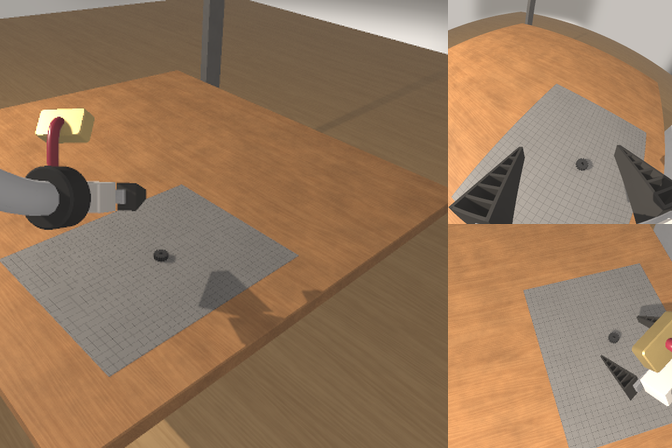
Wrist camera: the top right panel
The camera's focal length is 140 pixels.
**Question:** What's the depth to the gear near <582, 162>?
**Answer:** 24.2 cm.

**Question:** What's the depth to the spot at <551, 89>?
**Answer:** 37.0 cm.

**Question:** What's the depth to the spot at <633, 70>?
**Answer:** 60.8 cm.

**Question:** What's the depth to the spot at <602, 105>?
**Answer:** 36.9 cm.

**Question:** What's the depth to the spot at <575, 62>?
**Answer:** 50.5 cm.

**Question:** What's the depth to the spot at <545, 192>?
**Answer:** 20.0 cm.

